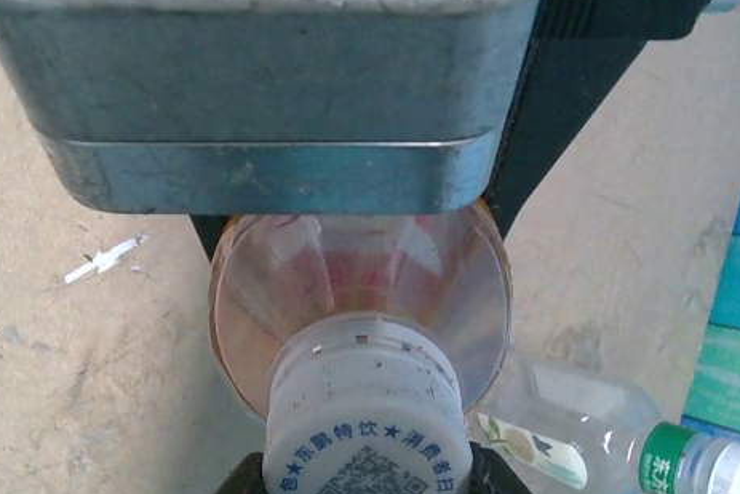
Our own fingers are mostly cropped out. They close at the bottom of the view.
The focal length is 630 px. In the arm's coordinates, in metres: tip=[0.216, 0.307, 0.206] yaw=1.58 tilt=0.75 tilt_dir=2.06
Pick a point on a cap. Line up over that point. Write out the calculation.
Cap: pixel (366, 477)
Spot straight below the gripper: (371, 481)
Gap right in the image ≈ -0.006 m
Gap up in the image ≈ 0.006 m
Image right, in the arm's axes = (cos(yaw), sin(yaw)) = (cos(1.58), sin(1.58)) = (-0.009, 1.000)
Image up, in the arm's axes = (-sin(yaw), cos(yaw)) = (-1.000, -0.009)
Move = gap right * image right + gap up * image up = -0.006 * (-0.009, 1.000) + 0.006 * (-1.000, -0.009) = (-0.006, -0.006) m
Goal = tip + move = (0.216, 0.307) + (-0.006, -0.006) = (0.210, 0.301) m
Length of the move = sqrt((-0.006)^2 + (-0.006)^2) = 0.008 m
Already lined up (within 0.02 m)? 0.008 < 0.02, so yes
